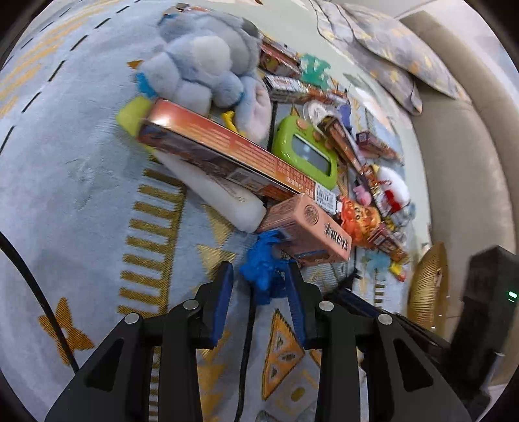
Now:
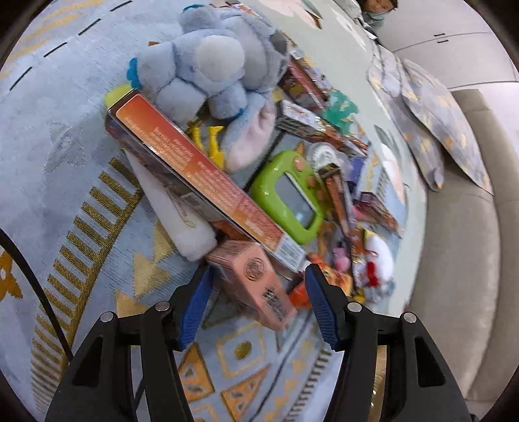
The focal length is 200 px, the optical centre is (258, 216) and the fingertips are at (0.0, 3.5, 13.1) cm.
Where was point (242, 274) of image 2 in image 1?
[304, 222]
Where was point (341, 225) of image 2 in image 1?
[353, 165]
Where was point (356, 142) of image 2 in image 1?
[336, 93]
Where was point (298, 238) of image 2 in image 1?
[325, 185]
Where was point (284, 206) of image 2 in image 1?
[305, 161]
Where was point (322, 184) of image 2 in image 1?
[325, 136]
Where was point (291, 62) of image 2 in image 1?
[261, 42]
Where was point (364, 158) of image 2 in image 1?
[348, 105]
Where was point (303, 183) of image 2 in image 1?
[310, 139]
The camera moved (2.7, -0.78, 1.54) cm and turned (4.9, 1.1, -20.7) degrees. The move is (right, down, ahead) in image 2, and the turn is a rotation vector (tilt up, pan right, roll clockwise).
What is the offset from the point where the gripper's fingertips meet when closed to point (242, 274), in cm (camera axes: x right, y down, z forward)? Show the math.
In image 1: (304, 222)
Lens distortion: small
Without the rotation = (304, 222) rotated by (-4.9, -1.1, 20.7) degrees = (292, 254)
Shift in x = 292 − 242 = 50 px
Pixels from centre = 292 − 258 = 34 px
Depth = (focal length × move right − pixels from centre × move ahead) / shift = (200 × 2.7 − 34 × 1.54) / 50 = (540 − 52.36) / 50 = 487.64 / 50 = 9.8 cm
Right of the camera = (x − centre x) × depth / focal length = (242 − 258) × 9.8 / 200 = -0.8 cm
Down from the camera = (y − centre y) × depth / focal length = (274 − 216) × 9.8 / 200 = 2.8 cm
From the fingertips = (right, down, depth) − fingertips = (-0.8, 2.8, 9.8) − (0.0, 3.5, 13.1) = (-0.8, -0.7, -3.3) cm
Between the fingers? maybe
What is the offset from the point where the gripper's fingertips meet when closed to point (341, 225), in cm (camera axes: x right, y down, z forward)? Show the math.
In image 1: (353, 165)
Lens distortion: too large to triangulate
Depth by eye ≈ 17.0 cm
Right of the camera ≈ 7.6 cm
Down from the camera ≈ 0.8 cm
From the fingertips = (right, down, depth) − fingertips = (7.6, 0.8, 17.0) − (0.0, 3.5, 13.1) = (7.6, -2.7, 3.9) cm
Between the fingers? no
